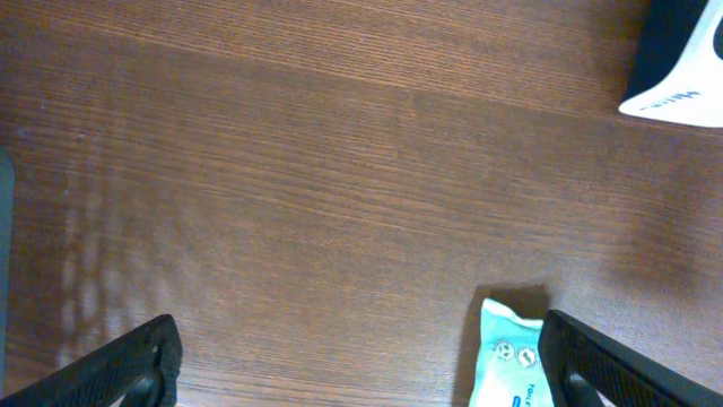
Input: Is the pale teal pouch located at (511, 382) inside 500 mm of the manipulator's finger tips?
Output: Yes.
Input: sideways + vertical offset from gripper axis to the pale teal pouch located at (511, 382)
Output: 110 mm right, 164 mm down.
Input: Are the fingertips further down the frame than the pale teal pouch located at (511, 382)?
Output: No.
